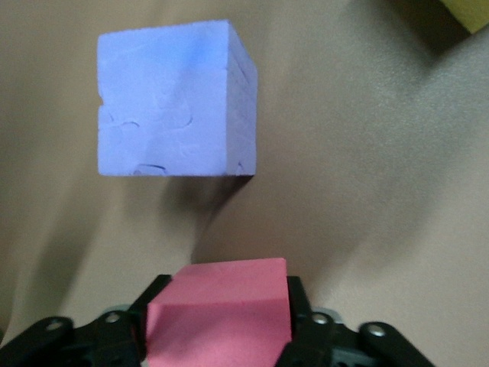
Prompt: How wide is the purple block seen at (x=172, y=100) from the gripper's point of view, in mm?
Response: I'd say 77mm.

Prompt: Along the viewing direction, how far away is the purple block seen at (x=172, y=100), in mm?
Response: That's 120mm.

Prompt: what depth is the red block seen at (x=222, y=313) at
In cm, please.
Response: The red block seen at (x=222, y=313) sits about 11.4cm away.

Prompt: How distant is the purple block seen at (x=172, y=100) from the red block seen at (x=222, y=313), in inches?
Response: Estimated: 3.4in.

